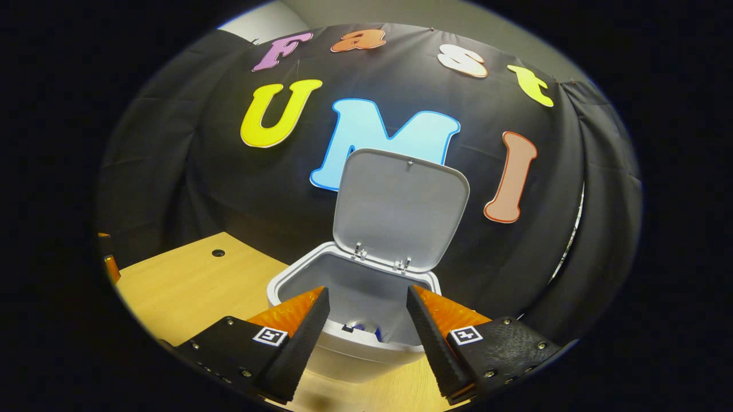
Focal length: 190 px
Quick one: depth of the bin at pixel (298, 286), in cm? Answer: ~22.0 centimeters
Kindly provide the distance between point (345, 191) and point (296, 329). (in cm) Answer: ~23.9 centimeters
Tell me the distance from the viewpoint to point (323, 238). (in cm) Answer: ~52.4 centimeters
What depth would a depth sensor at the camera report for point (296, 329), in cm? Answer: ~7.5 centimeters
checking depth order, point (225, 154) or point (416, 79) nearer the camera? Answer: point (416, 79)
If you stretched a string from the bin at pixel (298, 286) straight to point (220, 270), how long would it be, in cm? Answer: ~45.4 centimeters
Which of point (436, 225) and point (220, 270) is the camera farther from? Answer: point (220, 270)
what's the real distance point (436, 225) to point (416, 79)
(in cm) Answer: ~48.5 centimeters
